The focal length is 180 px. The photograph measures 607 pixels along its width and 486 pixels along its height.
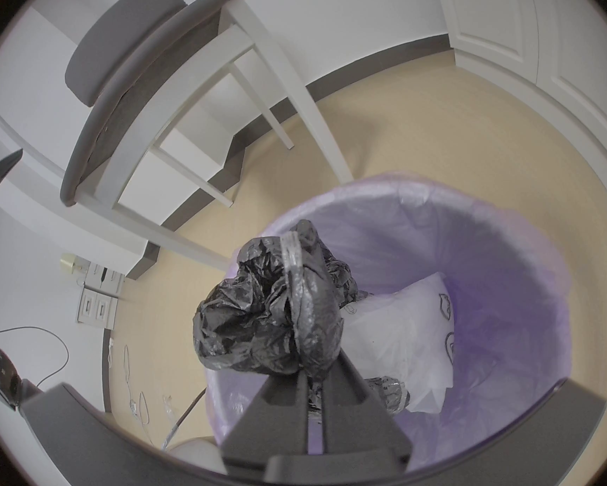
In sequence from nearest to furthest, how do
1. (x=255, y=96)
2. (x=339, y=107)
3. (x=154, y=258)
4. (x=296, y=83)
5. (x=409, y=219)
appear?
1. (x=409, y=219)
2. (x=296, y=83)
3. (x=255, y=96)
4. (x=339, y=107)
5. (x=154, y=258)

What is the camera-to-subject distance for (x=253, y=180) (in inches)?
26.89

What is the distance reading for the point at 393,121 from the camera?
1.446 feet

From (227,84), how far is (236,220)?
610 millimetres

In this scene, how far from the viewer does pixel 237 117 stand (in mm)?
742

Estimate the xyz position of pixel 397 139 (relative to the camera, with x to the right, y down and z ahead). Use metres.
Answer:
(0.248, -0.275, 0.408)

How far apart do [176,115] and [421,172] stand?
17.94 inches

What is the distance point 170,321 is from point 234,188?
624 mm

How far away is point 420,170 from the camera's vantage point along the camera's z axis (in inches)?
13.50

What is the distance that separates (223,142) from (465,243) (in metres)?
0.912

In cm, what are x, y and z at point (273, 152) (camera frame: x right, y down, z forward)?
(-12.6, -37.0, 69.7)

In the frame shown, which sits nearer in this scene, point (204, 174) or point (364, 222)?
point (364, 222)

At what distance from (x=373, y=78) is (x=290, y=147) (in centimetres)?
51.4

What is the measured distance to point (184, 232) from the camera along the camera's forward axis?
0.864 m

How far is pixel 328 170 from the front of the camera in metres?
0.489

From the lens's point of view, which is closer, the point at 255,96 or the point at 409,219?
the point at 409,219

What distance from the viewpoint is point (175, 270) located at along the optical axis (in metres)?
0.757

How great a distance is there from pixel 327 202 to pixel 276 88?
0.856 meters

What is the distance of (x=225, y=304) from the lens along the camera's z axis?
0.219ft

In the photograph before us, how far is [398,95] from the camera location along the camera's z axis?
1.560 ft

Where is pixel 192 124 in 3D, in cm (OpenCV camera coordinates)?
(-45.0, -47.3, 58.8)

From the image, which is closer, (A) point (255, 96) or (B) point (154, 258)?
(A) point (255, 96)

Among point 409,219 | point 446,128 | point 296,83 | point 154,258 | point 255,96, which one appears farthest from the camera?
point 154,258
